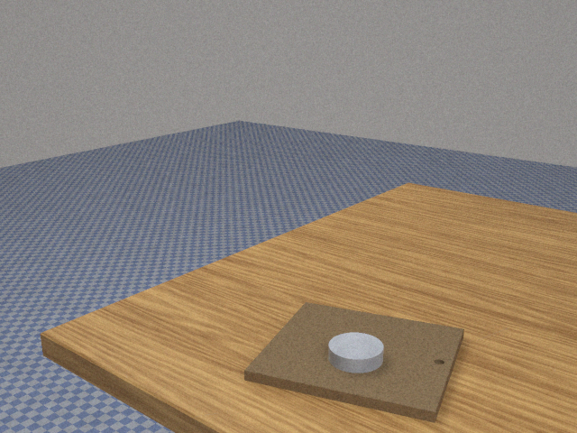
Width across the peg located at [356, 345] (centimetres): 5.2
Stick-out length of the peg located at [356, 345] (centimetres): 1.4
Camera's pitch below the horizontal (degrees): 18
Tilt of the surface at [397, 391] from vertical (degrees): 90
